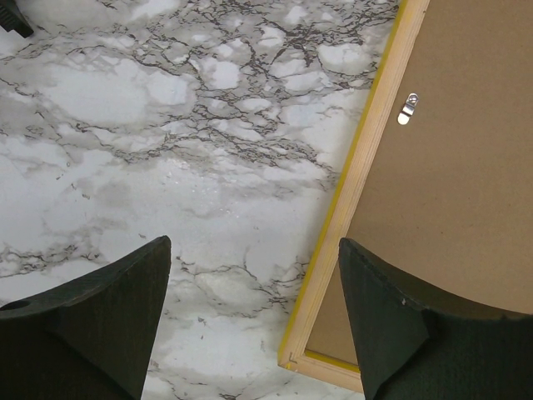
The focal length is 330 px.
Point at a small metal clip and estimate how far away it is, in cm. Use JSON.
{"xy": [404, 116], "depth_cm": 23.7}
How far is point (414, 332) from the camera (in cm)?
7.2
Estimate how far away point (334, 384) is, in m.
0.24
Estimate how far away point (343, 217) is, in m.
0.23
